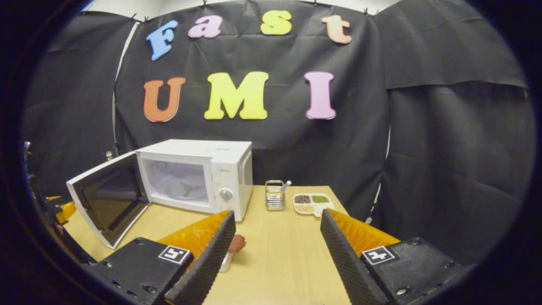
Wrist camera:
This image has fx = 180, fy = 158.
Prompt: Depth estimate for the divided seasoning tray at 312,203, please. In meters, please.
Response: 0.660 m

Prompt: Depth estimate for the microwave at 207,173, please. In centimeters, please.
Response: 52.2 cm

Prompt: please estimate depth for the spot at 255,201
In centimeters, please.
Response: 71.6 cm

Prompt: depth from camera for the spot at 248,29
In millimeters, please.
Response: 803 mm

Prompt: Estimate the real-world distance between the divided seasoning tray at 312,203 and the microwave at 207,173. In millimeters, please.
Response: 427 mm

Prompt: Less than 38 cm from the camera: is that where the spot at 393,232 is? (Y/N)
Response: N

